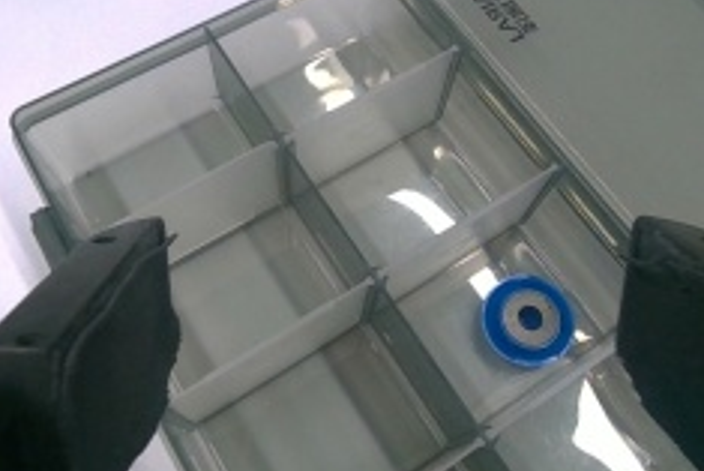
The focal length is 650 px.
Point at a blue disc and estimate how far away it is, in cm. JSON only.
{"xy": [525, 313], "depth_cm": 20.3}
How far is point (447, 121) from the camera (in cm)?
23.6
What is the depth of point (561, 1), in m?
0.247
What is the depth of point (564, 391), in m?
0.199
